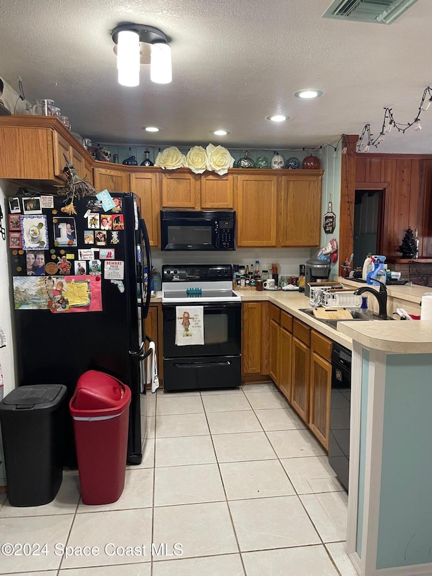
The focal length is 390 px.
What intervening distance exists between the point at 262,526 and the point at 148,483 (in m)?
0.73

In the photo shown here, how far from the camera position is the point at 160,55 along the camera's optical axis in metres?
1.92

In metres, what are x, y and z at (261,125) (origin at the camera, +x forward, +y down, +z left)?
(3.33, -1.38, -0.39)

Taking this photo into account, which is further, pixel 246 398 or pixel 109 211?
pixel 246 398

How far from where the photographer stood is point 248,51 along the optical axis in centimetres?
204

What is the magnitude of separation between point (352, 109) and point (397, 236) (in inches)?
111

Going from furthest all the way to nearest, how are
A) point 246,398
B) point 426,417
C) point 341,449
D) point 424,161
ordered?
point 424,161 → point 246,398 → point 341,449 → point 426,417

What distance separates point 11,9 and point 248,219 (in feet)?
8.83

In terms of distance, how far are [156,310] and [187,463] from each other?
1495mm

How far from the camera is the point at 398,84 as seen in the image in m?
2.44

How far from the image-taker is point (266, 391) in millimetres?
3748

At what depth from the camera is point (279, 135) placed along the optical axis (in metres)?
3.66

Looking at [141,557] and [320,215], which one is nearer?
[141,557]

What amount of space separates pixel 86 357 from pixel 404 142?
3.78 metres

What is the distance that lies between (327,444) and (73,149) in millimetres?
2603

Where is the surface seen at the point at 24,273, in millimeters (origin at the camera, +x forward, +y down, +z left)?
(2291, -87, 1117)

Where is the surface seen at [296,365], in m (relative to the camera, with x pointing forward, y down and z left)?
(3.05, 0.60, -0.63)

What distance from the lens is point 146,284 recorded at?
294 cm

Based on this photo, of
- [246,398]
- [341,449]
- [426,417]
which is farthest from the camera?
[246,398]

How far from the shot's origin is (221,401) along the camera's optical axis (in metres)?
3.52

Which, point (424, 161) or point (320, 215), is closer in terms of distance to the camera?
point (320, 215)

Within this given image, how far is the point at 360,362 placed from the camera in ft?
5.38

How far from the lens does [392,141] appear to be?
4055mm
